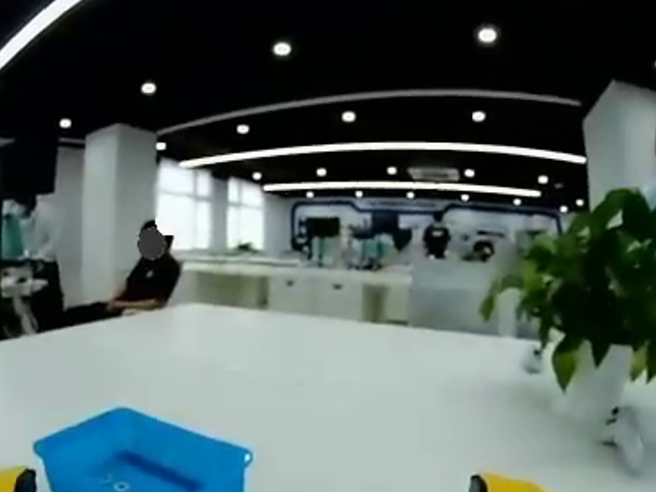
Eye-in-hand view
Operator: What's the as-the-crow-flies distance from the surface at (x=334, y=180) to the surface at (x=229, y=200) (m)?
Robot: about 1.58 metres
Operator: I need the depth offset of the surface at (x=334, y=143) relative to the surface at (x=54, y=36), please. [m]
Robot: about 2.81 metres
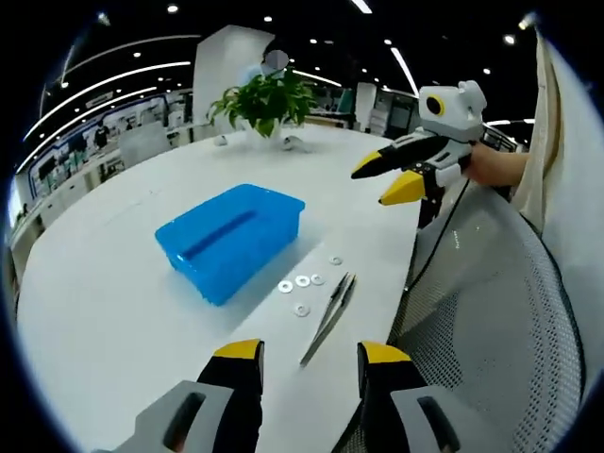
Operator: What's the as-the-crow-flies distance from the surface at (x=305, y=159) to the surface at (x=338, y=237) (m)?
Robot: about 0.42 metres
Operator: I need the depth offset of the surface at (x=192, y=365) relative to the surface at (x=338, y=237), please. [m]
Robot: about -0.16 metres
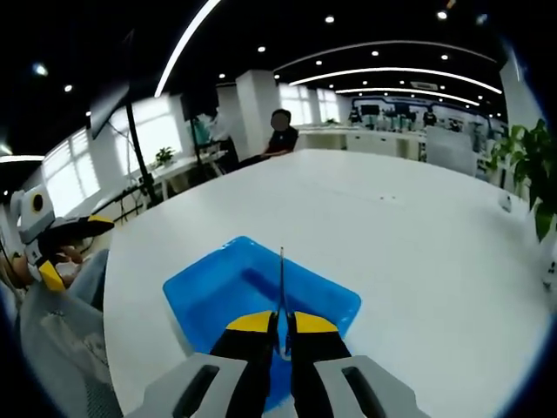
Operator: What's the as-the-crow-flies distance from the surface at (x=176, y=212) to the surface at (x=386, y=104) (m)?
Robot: about 5.94 metres
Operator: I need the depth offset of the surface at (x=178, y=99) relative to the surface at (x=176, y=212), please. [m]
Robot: about 2.38 metres
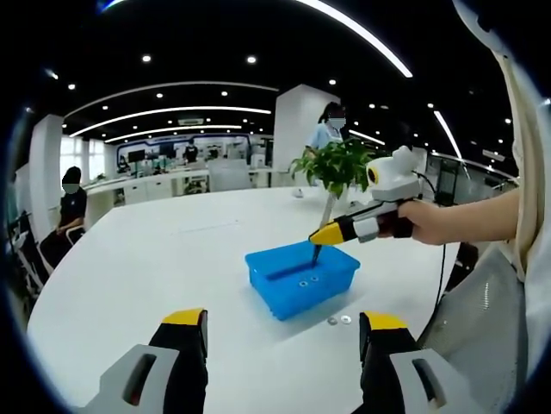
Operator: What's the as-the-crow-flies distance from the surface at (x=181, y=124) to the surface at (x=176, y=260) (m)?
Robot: about 5.30 metres
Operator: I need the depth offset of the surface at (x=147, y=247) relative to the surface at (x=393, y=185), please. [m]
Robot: about 0.17 metres
